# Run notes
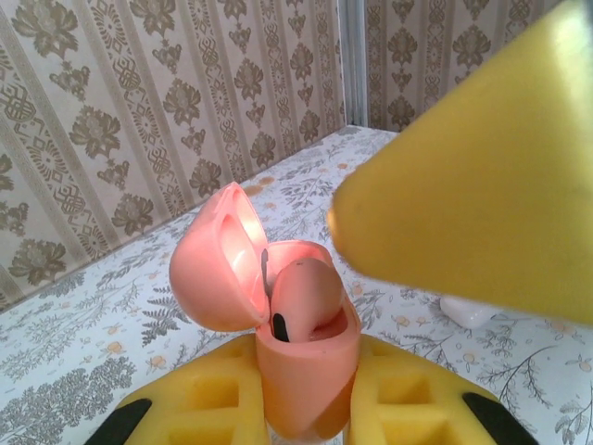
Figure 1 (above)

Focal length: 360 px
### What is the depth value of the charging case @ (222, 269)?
Approximately 5.9 cm.

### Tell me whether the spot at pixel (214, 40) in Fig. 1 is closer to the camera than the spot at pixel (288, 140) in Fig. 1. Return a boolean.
True

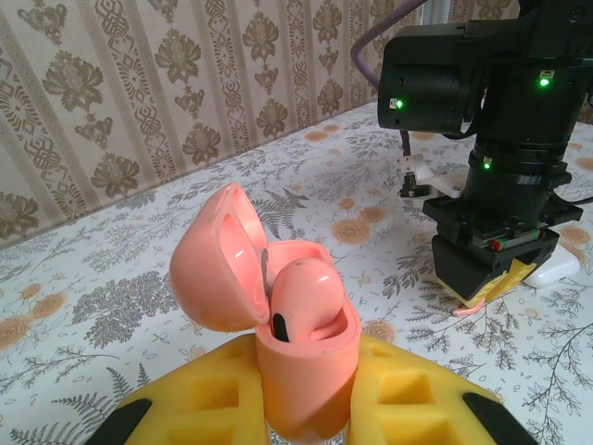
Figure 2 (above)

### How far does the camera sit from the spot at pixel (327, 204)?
Approximately 47.4 cm.

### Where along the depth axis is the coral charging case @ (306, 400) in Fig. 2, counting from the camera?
Approximately 6.7 cm.

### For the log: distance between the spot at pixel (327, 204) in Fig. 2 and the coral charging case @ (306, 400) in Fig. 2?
Approximately 41.3 cm.

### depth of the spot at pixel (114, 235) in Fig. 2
Approximately 45.7 cm.

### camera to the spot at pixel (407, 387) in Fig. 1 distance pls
Approximately 6.8 cm.

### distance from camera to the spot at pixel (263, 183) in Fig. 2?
Approximately 52.7 cm.

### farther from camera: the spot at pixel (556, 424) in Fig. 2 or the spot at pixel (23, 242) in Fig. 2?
The spot at pixel (23, 242) in Fig. 2.

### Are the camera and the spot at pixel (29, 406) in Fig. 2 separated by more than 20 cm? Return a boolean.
True

